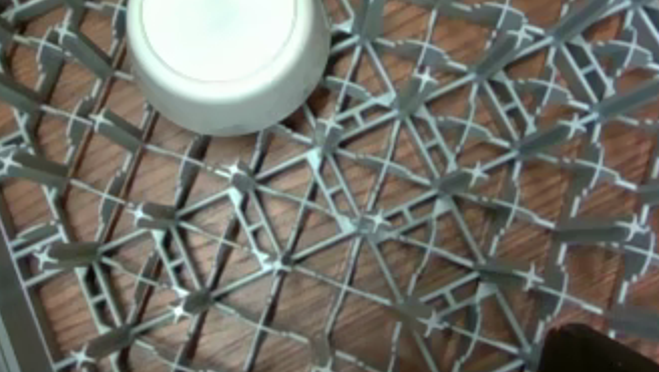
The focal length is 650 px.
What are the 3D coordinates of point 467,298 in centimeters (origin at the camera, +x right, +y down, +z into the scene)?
(7.6, 6.3, 39.4)

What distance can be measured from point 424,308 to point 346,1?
0.19 meters

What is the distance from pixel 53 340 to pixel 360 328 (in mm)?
186

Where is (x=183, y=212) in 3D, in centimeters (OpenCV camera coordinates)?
(-9.0, 1.6, 39.6)

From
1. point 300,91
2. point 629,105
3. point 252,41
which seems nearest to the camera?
point 252,41

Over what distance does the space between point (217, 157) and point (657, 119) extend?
26.2cm

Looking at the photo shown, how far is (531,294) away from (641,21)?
0.17 meters

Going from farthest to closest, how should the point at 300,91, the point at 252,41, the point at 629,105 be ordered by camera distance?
the point at 629,105 > the point at 300,91 > the point at 252,41

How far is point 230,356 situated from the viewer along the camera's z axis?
15.64 inches

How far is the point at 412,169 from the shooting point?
15.98 inches

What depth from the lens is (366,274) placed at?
1.311 ft

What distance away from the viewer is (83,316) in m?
0.39

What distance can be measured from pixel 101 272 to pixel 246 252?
0.09 m

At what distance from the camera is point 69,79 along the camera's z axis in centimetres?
40.5

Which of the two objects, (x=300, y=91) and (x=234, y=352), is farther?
(x=234, y=352)

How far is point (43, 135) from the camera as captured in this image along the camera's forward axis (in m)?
0.40

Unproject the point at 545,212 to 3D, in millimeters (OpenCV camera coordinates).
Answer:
(125, 14, 410)

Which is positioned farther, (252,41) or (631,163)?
(631,163)

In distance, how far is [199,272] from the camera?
1.306 feet

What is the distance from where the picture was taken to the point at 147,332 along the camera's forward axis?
39.3cm

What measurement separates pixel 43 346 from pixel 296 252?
16.2 cm

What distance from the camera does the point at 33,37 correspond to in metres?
0.40
